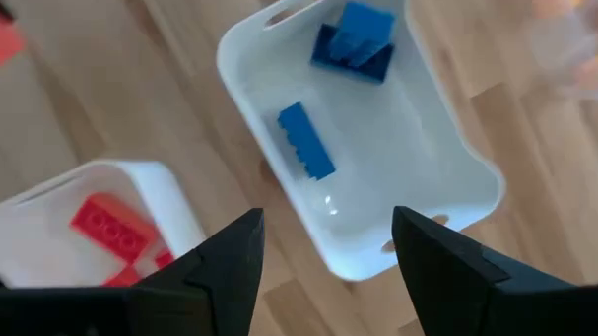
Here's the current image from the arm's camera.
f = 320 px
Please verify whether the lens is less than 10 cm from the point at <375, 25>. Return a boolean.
false
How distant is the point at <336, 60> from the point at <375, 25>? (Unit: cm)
I get 6.3 cm.
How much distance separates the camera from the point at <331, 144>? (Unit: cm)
The depth is 29.2 cm.
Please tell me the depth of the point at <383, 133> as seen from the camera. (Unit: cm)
Around 29.3 cm.
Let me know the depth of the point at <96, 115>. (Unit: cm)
Looks like 28.2 cm.
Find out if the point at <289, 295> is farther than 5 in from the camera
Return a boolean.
true
